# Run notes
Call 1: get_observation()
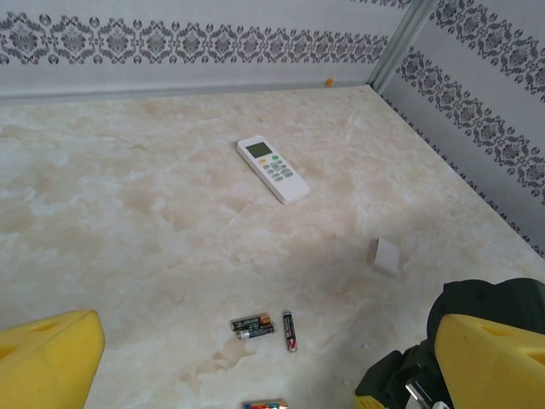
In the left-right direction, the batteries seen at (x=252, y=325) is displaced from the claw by 2 centimeters to the left.
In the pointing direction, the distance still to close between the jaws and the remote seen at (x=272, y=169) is 42 centimeters.
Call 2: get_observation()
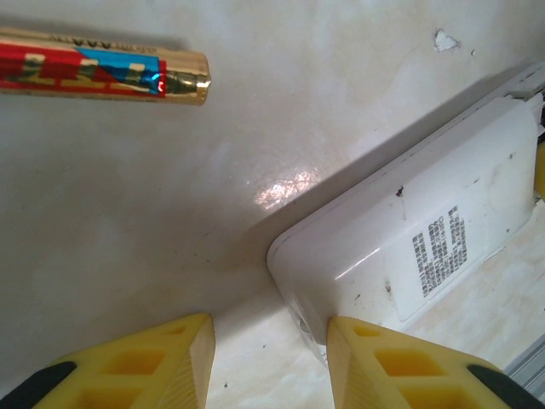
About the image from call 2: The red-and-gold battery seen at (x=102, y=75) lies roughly 7 centimeters from the fingertips.
